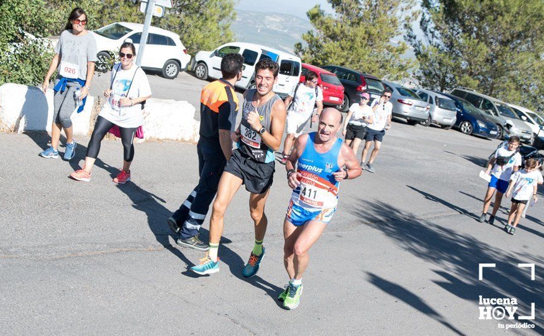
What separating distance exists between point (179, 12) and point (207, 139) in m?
23.3

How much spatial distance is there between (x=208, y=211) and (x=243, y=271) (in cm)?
202

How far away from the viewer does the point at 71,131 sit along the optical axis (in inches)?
315

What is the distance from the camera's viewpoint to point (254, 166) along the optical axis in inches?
212

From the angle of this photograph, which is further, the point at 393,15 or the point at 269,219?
the point at 393,15

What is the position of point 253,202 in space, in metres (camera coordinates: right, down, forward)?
(-0.17, 0.32, 5.51)

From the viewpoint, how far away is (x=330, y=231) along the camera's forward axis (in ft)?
26.1

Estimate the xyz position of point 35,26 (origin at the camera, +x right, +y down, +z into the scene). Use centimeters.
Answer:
(-387, -231, 980)

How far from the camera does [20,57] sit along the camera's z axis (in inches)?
383

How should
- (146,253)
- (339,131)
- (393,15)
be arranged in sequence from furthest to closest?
(393,15) > (339,131) > (146,253)

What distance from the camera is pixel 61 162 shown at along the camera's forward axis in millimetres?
7999

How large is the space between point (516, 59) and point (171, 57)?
23.0m

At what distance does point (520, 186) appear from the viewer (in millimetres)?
10245

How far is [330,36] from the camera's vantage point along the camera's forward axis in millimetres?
32098

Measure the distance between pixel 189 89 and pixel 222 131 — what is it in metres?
14.9

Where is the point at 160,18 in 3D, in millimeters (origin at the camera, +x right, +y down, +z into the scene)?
(-5090, -6847, 27356)

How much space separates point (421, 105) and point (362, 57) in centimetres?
732

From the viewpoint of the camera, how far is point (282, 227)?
7.80m

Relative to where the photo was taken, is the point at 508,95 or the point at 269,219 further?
the point at 508,95

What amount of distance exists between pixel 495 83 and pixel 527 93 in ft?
14.9

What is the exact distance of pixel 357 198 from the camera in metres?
10.2

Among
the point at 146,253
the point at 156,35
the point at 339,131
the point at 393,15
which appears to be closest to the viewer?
the point at 146,253

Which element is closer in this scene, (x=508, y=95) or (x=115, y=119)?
(x=115, y=119)
